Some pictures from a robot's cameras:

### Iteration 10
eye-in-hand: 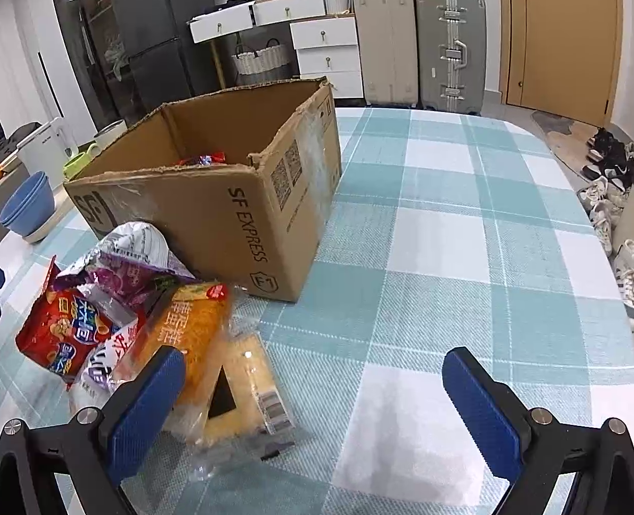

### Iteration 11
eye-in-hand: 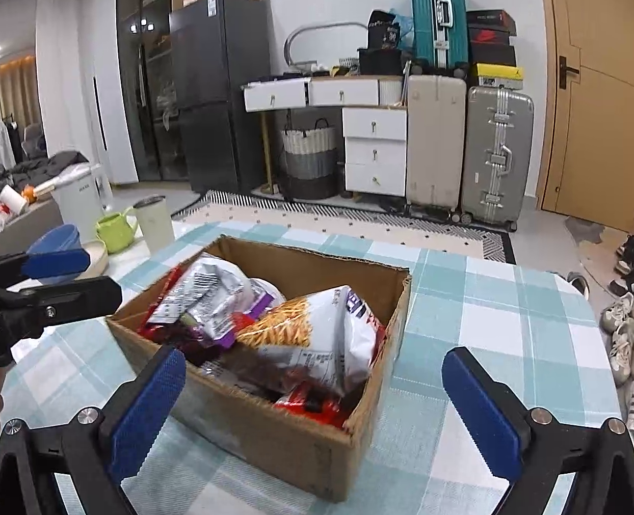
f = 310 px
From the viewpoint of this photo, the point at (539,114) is 82.2 inches away.
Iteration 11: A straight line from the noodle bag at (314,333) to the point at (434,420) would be 7.1 inches long.
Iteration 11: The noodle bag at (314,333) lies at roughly 7.1 inches from the camera.
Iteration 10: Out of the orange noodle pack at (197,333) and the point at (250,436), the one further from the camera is the orange noodle pack at (197,333).
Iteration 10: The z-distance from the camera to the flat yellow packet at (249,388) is 7.1 inches.
